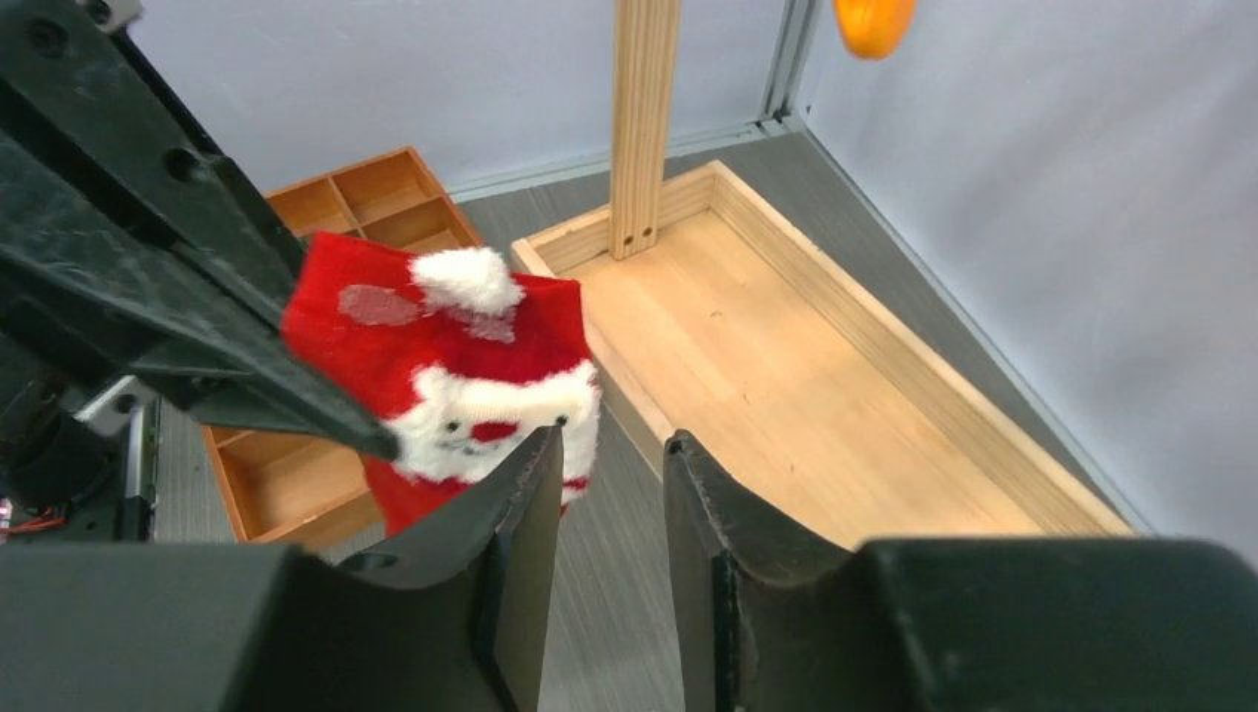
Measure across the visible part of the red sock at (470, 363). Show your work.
Physical span: about 6.1 cm
Edges: (341, 386), (587, 344)
Span in the image = sqrt((587 - 341)^2 + (386 - 344)^2) = 250 px
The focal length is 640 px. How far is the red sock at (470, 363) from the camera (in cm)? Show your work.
Distance from the camera = focal length * physical span / span in the image = 640 * 6.1 / 250 = 15.6 cm
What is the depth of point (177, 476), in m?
0.494
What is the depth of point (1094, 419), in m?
0.535
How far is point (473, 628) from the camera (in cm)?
6.6
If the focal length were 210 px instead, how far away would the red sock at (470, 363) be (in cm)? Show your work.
Distance from the camera = focal length * physical span / span in the image = 210 * 6.1 / 250 = 5.1 cm
